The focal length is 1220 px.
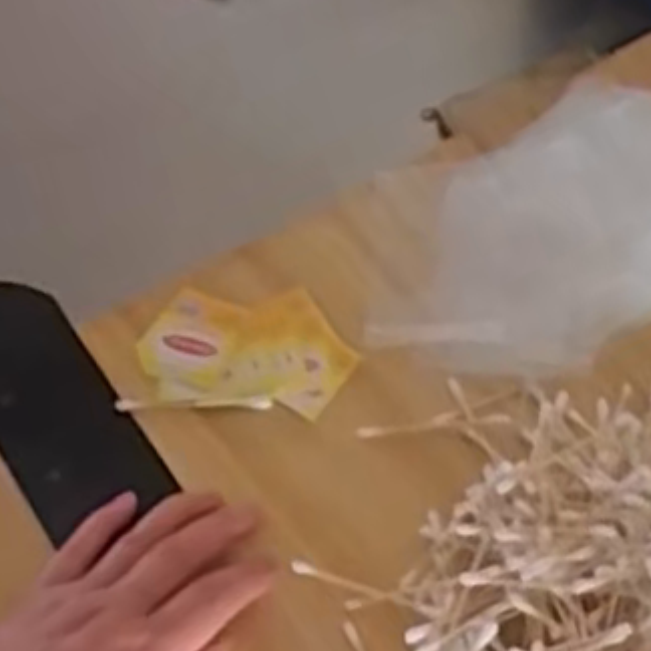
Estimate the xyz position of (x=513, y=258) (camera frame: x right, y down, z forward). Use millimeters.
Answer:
(91, -33, 590)

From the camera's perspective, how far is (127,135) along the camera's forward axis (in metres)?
0.934

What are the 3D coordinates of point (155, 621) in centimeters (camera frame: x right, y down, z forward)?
(-6.7, 11.7, 49.2)

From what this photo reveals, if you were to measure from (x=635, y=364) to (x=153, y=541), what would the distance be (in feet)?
0.774

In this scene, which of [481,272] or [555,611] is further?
[481,272]

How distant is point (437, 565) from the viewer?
0.518 metres

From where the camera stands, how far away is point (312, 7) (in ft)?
2.549

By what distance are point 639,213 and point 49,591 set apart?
0.327 m

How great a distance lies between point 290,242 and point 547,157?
13.8 centimetres

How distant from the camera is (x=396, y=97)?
81.7cm

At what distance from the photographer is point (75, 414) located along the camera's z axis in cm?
58.2

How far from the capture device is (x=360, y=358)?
23.18 inches

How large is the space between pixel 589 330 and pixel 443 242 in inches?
3.30

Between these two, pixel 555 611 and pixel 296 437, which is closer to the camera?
pixel 555 611

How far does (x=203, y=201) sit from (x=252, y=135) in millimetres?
90

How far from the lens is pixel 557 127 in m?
0.633

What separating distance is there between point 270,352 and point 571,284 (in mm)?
149

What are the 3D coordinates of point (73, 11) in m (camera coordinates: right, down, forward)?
(-0.185, -0.230, 0.879)

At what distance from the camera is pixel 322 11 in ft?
2.536

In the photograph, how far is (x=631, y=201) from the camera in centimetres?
60.0

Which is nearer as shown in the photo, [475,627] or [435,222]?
[475,627]
